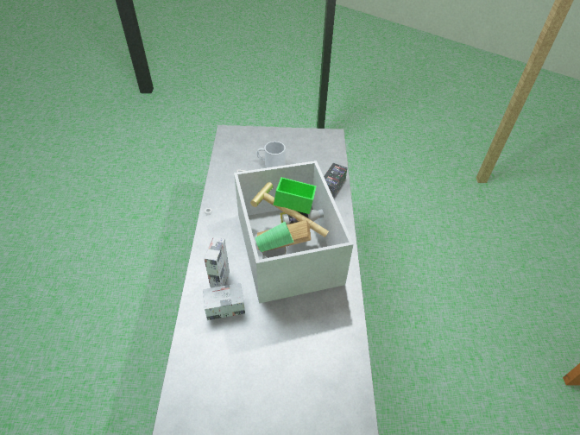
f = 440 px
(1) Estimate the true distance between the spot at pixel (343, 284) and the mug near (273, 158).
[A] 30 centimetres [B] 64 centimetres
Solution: [B]
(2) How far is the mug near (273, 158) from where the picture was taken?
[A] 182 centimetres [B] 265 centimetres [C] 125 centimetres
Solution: [A]
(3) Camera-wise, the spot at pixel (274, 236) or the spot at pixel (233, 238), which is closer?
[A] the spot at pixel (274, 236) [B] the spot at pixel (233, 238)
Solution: [A]
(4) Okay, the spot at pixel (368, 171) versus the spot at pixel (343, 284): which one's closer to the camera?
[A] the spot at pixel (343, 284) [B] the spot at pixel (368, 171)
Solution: [A]
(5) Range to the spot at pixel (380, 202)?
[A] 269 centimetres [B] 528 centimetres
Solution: [A]
